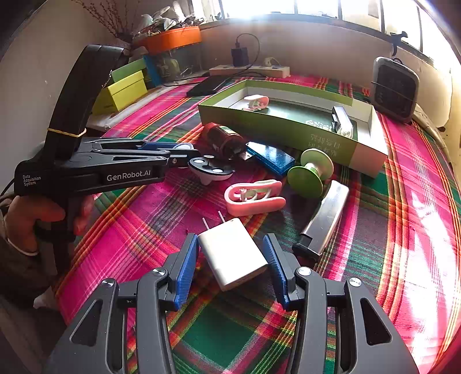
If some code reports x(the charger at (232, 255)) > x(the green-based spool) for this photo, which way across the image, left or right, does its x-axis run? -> left
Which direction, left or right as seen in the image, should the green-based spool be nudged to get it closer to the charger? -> left
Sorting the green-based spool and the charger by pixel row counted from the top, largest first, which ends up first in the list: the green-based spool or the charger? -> the charger
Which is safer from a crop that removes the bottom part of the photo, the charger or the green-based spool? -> the green-based spool
